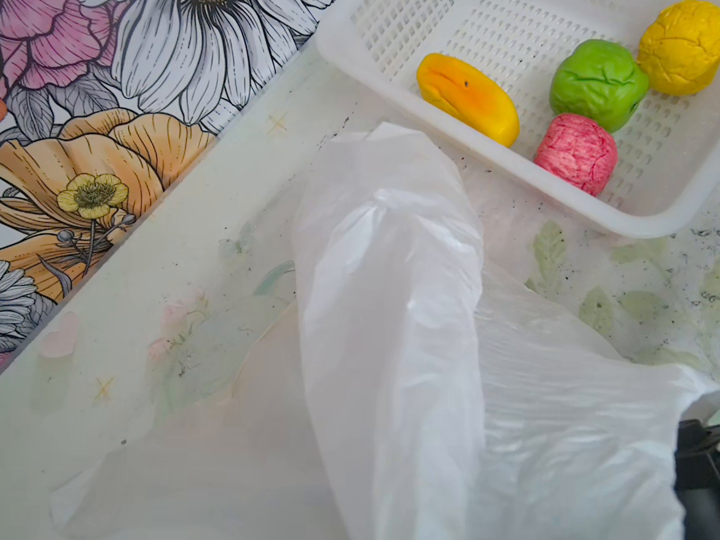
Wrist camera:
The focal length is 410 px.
What's the distance from my viewpoint to the spot at (15, 449)? (in inches) Round it.
Answer:
Around 20 inches.
which is deeper the spot at (699, 80) or the spot at (206, 368)
Answer:
The spot at (206, 368).
Straight-line distance, the spot at (699, 80) to the spot at (671, 284)? (in inches) Round it.
Answer:
Around 7 inches.
How far from the camera would you say the spot at (282, 179) is? (in inches) Round it.
Answer:
Around 19 inches.
The spot at (645, 195) — depth? (in inches) Round it.
Answer:
Around 13 inches.
What is the Euclidean distance between the spot at (645, 195) and the spot at (15, 449)? (in inches) Round it.
Answer:
Around 27 inches.
How far is the spot at (620, 314) located from the spot at (206, 368)? (in inches) Round it.
Answer:
Around 16 inches.
How much distance separates the camera from the spot at (620, 314)? (in inches) Round it.
Answer:
Around 12 inches.
